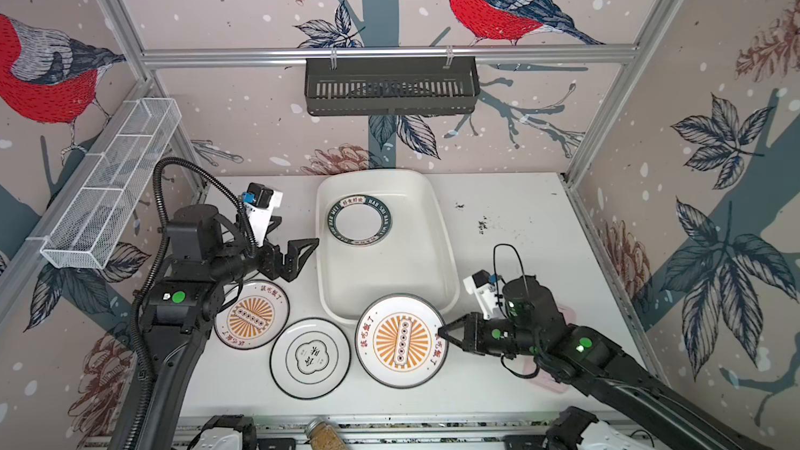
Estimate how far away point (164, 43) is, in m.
0.939
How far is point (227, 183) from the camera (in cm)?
123.0
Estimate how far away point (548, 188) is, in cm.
121.4
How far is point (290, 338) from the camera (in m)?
0.897
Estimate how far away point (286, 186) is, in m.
1.256
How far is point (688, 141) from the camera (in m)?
0.795
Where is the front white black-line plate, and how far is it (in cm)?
(310, 358), 87.1 cm
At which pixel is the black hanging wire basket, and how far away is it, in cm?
(449, 84), 96.1 cm
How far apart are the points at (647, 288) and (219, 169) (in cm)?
122.8
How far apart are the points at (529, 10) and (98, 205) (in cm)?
101.2
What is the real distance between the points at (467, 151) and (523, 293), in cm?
69.2
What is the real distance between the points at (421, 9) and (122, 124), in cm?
71.7
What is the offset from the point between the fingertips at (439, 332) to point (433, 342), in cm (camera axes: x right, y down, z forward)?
-1.2, 1.8, -0.4
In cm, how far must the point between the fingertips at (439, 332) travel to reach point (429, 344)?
3.0
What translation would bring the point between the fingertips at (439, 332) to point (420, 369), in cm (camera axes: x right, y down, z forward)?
-4.0, 6.2, -2.5
